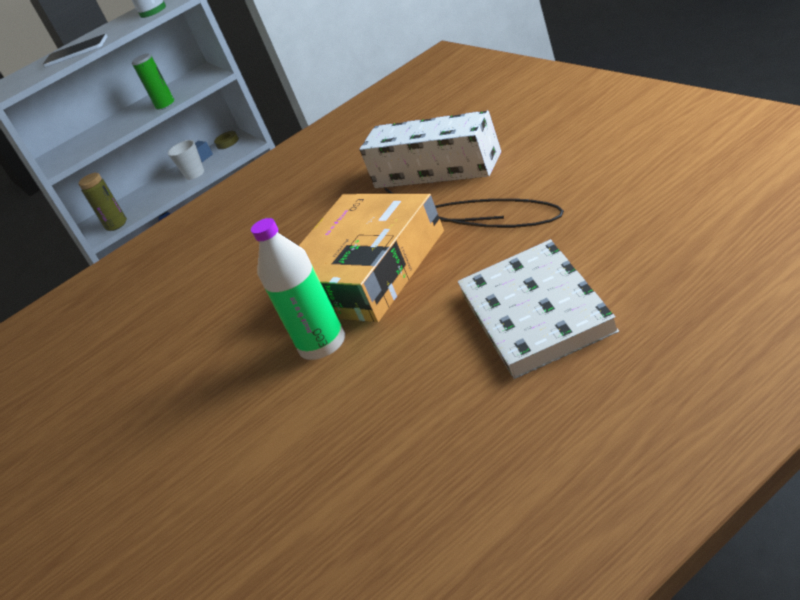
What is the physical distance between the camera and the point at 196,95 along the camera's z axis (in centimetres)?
241.6

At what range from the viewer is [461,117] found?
4.851 ft

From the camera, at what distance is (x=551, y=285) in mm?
1161

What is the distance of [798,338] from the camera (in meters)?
0.991

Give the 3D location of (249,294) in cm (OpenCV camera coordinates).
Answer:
(-22.4, -0.8, 142.6)

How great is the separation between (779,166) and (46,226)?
3.149 meters

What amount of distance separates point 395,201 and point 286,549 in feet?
1.809

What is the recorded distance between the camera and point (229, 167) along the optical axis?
2533 mm

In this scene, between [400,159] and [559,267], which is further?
[400,159]

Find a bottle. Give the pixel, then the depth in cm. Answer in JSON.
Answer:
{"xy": [296, 293], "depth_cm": 118.2}

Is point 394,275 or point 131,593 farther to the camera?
point 394,275

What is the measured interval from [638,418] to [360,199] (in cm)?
58.4

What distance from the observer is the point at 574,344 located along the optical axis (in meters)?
1.086

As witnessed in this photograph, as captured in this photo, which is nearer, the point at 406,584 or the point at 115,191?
the point at 406,584

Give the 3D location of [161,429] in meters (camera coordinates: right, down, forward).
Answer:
(-0.308, 0.167, 1.237)

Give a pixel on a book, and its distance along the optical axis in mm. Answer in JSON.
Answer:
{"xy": [536, 308], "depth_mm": 1136}

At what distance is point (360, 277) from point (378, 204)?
0.570 feet

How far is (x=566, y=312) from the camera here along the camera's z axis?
3.647 feet

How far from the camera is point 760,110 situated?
4.437ft
